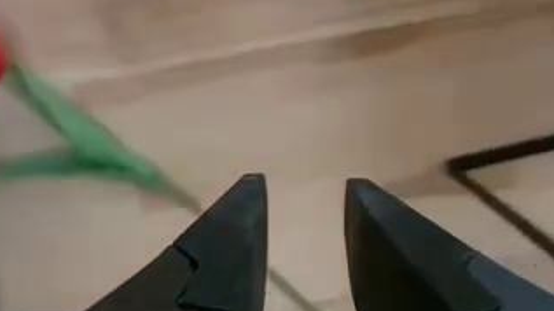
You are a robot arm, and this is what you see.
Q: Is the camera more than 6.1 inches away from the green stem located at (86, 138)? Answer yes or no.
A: yes
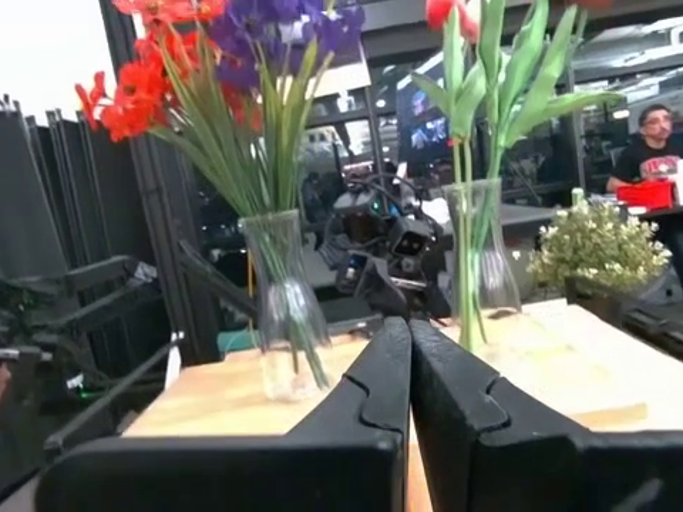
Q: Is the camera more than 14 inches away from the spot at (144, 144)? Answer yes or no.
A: yes
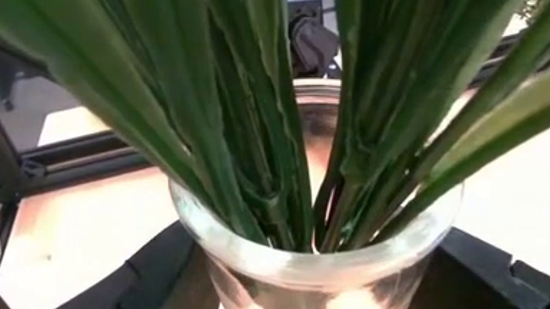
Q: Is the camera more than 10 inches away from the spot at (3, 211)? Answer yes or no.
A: yes
